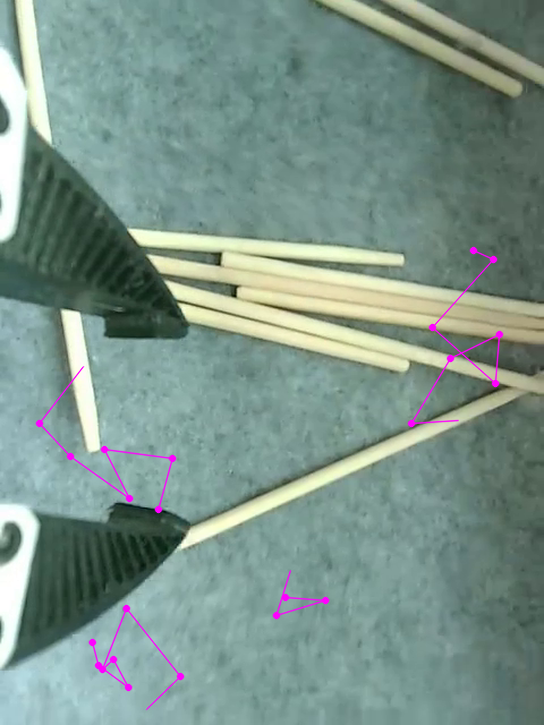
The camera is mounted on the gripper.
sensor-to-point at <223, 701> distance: 8 in.
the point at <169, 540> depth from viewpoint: 5 in.
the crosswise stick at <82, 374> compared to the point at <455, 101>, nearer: The crosswise stick at <82, 374>.
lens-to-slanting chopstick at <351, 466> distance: 9 in.
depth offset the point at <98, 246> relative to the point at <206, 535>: -4 in.
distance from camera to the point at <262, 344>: 9 in.
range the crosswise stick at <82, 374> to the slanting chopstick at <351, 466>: 5 in.
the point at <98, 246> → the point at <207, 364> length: 5 in.
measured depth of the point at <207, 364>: 8 in.
